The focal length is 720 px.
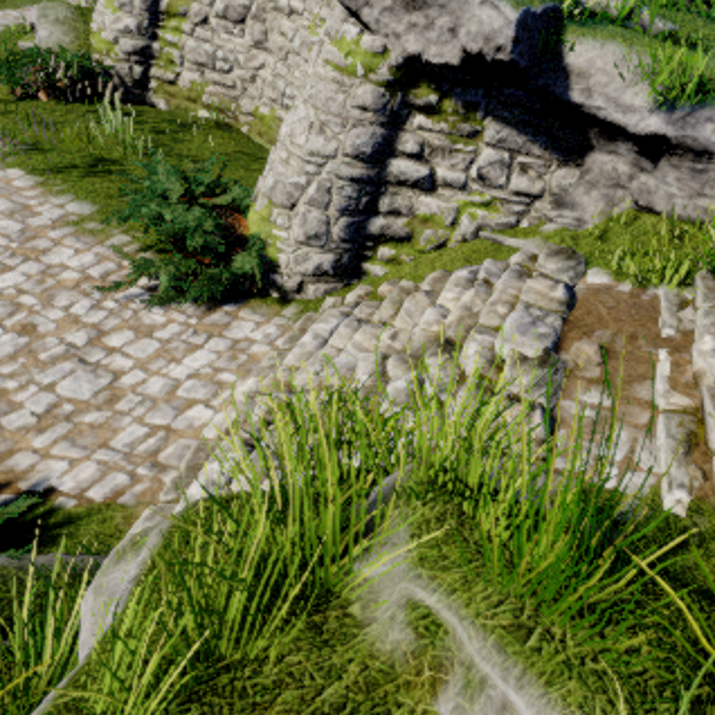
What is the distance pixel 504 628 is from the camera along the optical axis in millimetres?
2281

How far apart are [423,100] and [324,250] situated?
227cm

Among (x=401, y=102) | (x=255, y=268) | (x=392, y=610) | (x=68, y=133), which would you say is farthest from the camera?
(x=68, y=133)

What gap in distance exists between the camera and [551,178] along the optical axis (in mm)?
8793

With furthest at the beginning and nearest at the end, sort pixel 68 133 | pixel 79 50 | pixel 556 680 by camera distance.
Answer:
1. pixel 79 50
2. pixel 68 133
3. pixel 556 680

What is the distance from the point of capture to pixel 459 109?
8.58 meters

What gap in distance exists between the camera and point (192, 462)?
6.85 meters

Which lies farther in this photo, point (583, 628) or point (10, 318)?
point (10, 318)

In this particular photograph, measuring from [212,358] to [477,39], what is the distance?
4.59m

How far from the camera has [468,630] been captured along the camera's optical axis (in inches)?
91.5

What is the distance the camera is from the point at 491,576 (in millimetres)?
2465

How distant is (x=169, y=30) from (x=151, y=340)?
899 centimetres

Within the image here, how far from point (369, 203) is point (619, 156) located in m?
3.19

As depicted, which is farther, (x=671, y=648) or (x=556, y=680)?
(x=671, y=648)

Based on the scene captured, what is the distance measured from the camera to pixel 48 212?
1074 cm

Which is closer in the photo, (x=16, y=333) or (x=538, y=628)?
(x=538, y=628)

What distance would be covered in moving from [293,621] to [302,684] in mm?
202

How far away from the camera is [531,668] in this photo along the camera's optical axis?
7.17ft

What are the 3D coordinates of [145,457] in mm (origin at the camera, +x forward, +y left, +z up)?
(7113, 1884, -892)

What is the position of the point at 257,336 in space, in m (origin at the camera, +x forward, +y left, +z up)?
(8.87, 1.12, 0.28)

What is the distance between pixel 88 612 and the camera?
3.27m

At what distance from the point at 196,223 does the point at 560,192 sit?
15.2ft

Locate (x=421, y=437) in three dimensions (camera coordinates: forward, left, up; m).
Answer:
(3.11, -0.29, -0.33)
